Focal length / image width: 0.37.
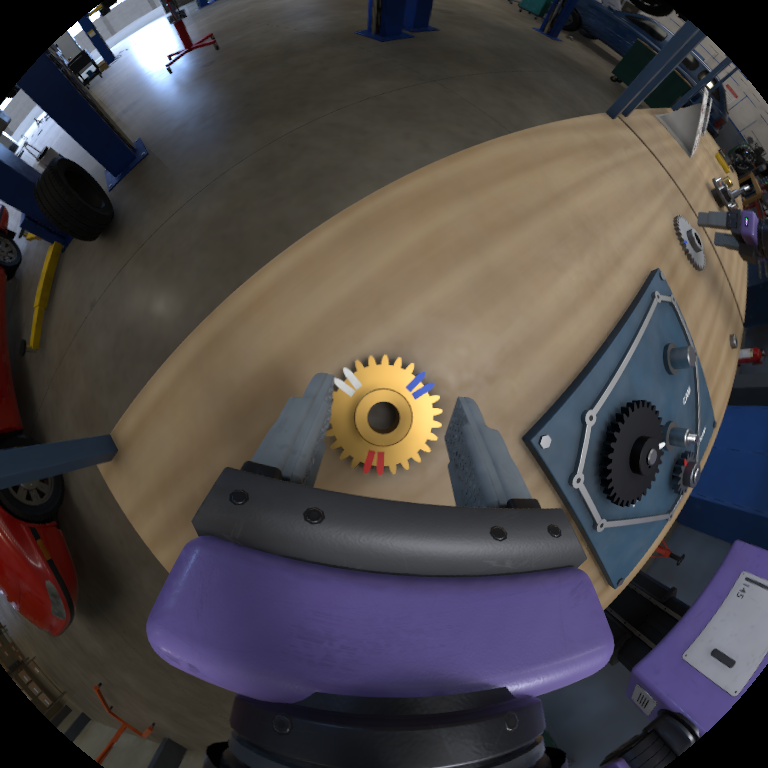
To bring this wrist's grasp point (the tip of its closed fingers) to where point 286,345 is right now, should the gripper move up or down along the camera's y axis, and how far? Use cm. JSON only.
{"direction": "up", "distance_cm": 4.6}

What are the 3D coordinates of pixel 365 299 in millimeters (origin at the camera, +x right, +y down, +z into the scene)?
(-16, -73, 241)

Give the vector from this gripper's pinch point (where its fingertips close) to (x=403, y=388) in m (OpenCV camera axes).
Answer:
(0.011, -0.009, 0.075)

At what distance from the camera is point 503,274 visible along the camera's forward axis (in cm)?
25.0

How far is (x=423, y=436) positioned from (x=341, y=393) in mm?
75

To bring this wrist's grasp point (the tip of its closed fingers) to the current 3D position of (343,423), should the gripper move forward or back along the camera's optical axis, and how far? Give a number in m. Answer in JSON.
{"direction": "forward", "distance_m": 0.072}

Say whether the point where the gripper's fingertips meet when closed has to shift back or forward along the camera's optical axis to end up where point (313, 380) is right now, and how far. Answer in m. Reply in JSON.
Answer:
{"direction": "back", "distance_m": 0.018}

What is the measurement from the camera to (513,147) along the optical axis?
0.849 feet

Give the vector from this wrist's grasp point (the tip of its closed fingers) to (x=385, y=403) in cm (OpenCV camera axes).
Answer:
(-0.3, 0.3, 8.6)

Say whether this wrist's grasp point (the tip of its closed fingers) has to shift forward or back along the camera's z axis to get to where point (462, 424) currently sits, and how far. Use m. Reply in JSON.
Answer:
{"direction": "back", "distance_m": 0.022}

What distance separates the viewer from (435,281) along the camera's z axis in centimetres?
24.5

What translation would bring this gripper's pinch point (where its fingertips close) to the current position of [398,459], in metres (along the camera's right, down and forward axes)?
(0.007, 0.048, 0.074)

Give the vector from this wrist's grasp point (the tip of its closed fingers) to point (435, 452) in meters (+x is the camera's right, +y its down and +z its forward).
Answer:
(0.040, 0.046, 0.088)

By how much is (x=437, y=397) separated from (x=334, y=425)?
86 mm

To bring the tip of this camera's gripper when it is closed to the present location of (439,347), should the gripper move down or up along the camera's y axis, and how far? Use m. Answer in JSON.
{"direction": "up", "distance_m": 0.045}

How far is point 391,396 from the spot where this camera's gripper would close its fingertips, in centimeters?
5.9

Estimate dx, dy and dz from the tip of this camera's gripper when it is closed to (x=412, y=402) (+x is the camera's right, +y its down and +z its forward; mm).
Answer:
(18, 2, 76)

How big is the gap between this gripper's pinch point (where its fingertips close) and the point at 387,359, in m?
0.082

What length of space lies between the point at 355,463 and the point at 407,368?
0.087m

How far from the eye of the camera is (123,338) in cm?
103.2
